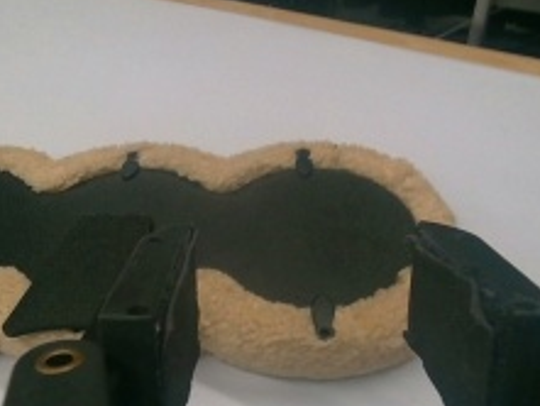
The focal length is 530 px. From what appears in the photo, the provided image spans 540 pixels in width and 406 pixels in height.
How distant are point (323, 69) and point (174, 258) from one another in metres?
0.347

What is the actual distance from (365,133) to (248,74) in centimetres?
11.5

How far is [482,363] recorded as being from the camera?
7.3 centimetres

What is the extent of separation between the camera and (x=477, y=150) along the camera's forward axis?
0.327m

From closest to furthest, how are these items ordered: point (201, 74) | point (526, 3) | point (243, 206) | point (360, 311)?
point (360, 311) < point (243, 206) < point (201, 74) < point (526, 3)

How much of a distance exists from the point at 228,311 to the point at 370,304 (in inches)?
2.09

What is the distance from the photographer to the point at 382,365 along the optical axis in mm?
197

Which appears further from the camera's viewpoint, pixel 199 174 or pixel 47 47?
pixel 47 47

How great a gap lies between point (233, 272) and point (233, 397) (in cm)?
4.9

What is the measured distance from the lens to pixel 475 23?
1.668 m

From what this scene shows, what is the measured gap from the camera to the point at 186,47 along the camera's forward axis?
0.446 metres

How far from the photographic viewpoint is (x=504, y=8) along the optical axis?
180.5 cm

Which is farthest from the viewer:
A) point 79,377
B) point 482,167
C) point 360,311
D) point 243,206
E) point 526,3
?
point 526,3

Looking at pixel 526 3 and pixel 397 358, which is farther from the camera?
pixel 526 3

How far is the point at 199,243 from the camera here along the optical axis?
0.226m

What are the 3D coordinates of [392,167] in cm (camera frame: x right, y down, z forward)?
(5.9, -1.7, 25.9)

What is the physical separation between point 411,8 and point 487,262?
2104 mm

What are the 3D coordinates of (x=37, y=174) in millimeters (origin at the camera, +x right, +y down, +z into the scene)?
(-117, -14, 265)

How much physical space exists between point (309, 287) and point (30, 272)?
0.114 metres

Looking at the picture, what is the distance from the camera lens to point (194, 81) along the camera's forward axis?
15.78 inches

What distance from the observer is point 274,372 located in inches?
7.77

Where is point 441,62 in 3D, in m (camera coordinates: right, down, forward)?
(0.132, -0.108, 0.419)

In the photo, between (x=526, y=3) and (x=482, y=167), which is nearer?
(x=482, y=167)
